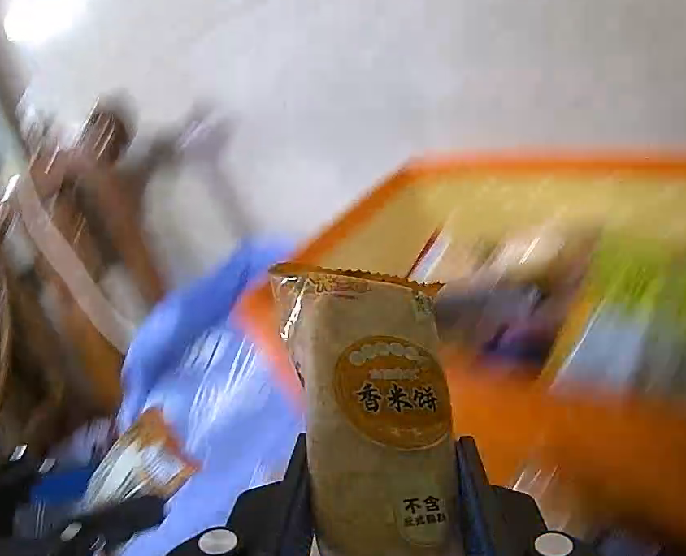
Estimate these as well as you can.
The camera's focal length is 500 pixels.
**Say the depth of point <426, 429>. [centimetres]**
10.6

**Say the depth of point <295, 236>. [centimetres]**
65.0

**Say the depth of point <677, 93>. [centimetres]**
34.1

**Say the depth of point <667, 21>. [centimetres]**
30.8

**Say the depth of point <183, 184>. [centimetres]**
71.9

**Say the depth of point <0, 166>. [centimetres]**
92.5

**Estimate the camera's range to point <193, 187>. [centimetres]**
71.2

